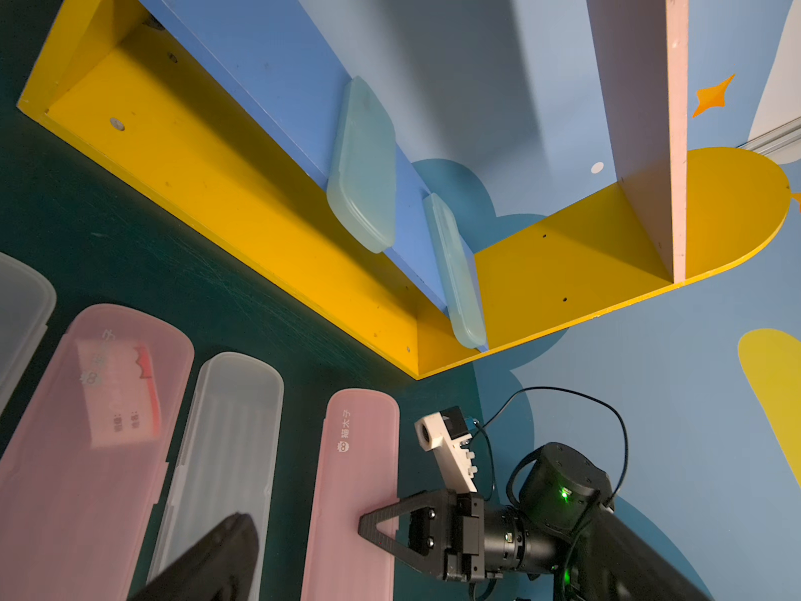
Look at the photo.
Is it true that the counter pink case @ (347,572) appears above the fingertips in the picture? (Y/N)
N.
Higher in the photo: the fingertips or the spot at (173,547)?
The fingertips.
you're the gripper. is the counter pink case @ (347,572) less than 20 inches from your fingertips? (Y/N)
Y.
